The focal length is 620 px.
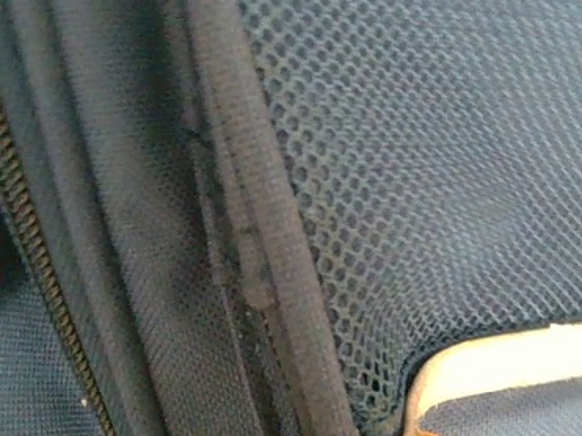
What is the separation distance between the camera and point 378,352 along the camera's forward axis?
7.8 centimetres

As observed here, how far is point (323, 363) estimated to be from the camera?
0.072m

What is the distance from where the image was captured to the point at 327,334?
7.2 cm

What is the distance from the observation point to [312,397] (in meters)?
0.072

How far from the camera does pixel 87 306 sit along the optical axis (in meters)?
0.100

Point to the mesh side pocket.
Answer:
(521, 132)

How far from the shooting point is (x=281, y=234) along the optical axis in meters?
0.070
